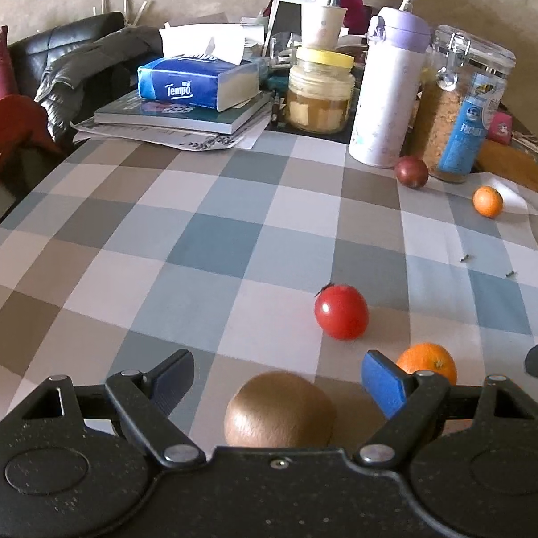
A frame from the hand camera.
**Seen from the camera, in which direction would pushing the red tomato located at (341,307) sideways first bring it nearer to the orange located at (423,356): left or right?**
Right.

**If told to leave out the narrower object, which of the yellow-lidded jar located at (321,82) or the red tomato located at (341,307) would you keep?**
The yellow-lidded jar.

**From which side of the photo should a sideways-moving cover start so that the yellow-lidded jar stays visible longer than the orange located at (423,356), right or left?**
Right.

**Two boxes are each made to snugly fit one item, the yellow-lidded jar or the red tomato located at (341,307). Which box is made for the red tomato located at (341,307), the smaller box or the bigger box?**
The smaller box.

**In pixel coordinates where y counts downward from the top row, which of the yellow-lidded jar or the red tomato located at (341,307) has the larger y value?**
The red tomato.

